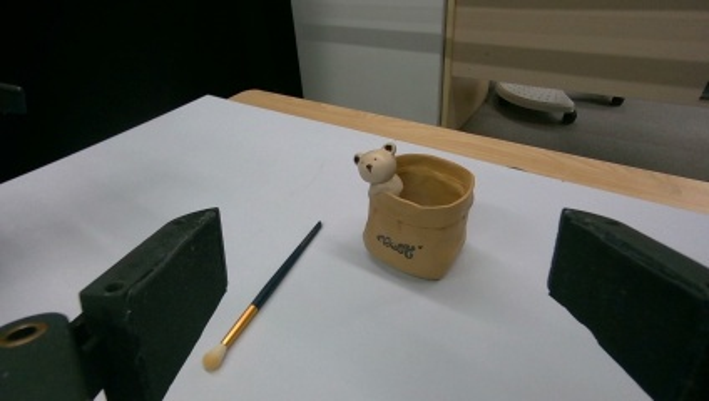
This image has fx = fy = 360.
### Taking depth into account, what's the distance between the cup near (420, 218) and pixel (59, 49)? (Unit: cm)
They're about 136.0 centimetres apart.

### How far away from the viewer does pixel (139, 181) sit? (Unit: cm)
Roughly 45.1 centimetres from the viewpoint.

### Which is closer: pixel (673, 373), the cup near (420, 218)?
Pixel (673, 373) sits closer.

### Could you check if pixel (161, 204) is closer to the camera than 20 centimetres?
No.

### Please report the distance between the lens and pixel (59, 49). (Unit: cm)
Maybe 110.4 centimetres.

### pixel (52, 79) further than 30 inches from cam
Yes.

